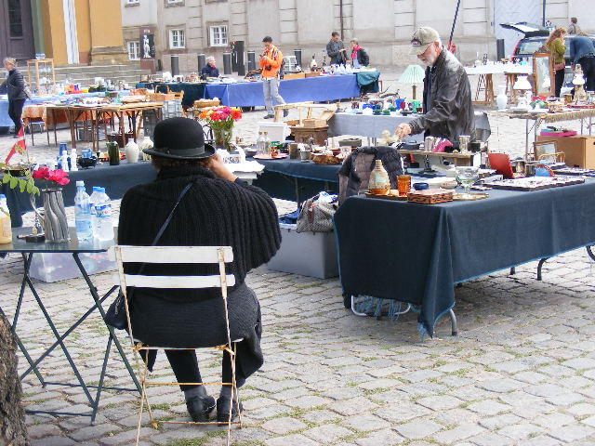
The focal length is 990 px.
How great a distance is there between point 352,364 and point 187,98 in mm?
16016

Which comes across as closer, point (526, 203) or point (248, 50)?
point (526, 203)

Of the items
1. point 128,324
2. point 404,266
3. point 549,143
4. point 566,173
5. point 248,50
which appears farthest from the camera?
point 248,50

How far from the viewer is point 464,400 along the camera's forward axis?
4.80 m

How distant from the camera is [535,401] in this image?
187 inches

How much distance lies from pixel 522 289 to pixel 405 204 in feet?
5.35

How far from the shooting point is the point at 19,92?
17219 mm

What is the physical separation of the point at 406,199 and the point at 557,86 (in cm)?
1354

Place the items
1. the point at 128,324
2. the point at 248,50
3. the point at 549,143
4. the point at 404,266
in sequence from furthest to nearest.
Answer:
the point at 248,50
the point at 549,143
the point at 404,266
the point at 128,324

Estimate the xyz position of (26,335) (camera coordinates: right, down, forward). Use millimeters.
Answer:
(-1720, 717, 6285)

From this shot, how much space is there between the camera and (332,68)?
2406 cm

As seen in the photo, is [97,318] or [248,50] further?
[248,50]

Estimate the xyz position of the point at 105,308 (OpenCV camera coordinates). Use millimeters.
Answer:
(-1361, 610, 7023)

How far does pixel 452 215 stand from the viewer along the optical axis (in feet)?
18.5

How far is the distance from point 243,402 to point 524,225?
2264 mm

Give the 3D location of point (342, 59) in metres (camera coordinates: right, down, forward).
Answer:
(1.26, -4.60, 27.77)

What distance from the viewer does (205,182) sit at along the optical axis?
13.9 ft

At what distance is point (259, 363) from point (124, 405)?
86 cm

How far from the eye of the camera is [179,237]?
4.20 metres

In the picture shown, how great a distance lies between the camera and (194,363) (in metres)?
4.54

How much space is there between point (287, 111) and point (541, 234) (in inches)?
520

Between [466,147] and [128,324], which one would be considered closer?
[128,324]

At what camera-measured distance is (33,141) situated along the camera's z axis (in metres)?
17.8
